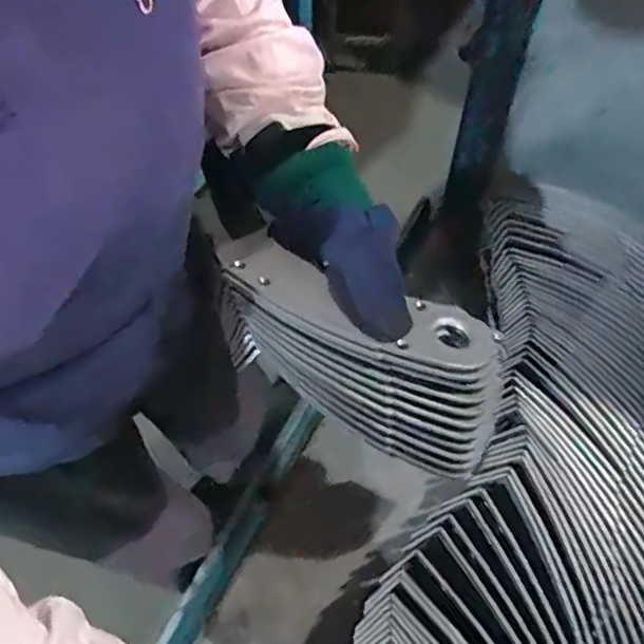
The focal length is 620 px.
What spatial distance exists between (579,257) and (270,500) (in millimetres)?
355

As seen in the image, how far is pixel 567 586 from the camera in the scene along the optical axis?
0.435 metres

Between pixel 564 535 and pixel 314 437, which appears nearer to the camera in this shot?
pixel 564 535

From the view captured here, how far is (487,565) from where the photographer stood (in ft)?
1.458

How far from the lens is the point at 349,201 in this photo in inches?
16.17

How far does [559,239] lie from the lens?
584 mm

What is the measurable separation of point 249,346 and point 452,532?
20.8 centimetres

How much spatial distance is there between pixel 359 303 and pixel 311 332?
0.035 metres

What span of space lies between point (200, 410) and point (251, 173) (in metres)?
0.265

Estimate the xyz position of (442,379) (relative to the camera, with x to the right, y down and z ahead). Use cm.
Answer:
(7.4, 3.5, 38.3)

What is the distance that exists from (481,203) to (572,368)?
0.586 ft

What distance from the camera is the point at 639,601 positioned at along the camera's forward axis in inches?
17.12

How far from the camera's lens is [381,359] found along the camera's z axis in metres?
0.379

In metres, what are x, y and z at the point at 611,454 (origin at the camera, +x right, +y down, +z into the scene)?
(0.227, 0.104, 0.488)

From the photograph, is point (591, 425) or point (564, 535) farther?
point (591, 425)

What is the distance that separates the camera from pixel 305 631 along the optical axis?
0.486 meters

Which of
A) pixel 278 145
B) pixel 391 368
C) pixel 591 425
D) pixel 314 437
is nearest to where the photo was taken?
pixel 391 368

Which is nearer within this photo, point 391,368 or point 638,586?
point 391,368

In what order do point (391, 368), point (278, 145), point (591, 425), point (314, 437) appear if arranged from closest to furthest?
1. point (391, 368)
2. point (278, 145)
3. point (591, 425)
4. point (314, 437)

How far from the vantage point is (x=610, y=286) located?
0.556m

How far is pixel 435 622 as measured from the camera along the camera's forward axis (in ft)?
1.395

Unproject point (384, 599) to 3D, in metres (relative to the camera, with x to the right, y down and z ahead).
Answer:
(0.045, 0.197, 0.443)

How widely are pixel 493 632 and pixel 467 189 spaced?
0.385 meters
